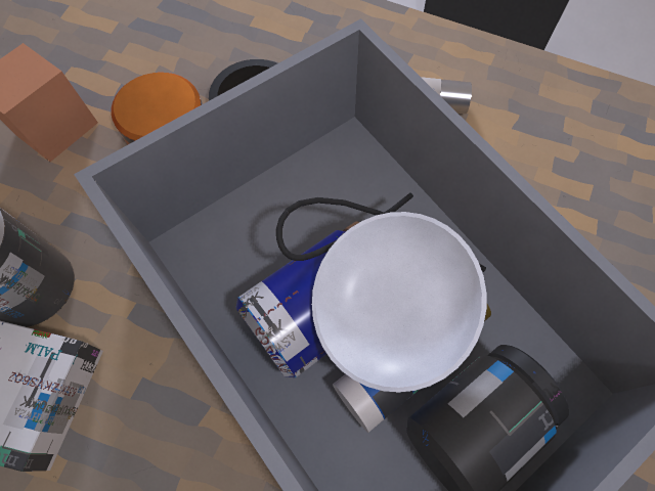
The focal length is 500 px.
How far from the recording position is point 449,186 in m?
0.44

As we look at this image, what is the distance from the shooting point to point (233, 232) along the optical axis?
0.48 m

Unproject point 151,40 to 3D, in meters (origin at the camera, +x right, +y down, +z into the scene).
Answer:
(-0.196, -0.231, 0.578)

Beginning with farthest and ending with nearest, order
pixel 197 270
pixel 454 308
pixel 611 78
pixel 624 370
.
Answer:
pixel 611 78 → pixel 197 270 → pixel 624 370 → pixel 454 308

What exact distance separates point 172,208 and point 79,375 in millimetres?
155

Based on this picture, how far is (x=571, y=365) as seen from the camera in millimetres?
422

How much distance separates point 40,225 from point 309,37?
34.4cm

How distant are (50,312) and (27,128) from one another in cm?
16.9

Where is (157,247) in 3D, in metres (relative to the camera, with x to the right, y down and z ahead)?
(-0.156, 0.001, 0.474)

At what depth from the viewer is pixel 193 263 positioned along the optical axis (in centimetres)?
46.7

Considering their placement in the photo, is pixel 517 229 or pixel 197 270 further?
pixel 197 270

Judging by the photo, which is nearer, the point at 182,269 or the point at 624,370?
the point at 624,370

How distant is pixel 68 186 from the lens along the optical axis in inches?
19.85

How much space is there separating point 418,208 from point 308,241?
4.43 inches

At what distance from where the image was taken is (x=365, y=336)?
1.196ft

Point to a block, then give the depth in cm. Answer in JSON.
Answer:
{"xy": [34, 101], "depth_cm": 46.2}

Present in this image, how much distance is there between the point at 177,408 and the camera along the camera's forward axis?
0.42 metres

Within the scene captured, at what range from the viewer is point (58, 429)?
1.317 ft

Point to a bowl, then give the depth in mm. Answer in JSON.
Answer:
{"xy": [399, 302], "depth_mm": 361}
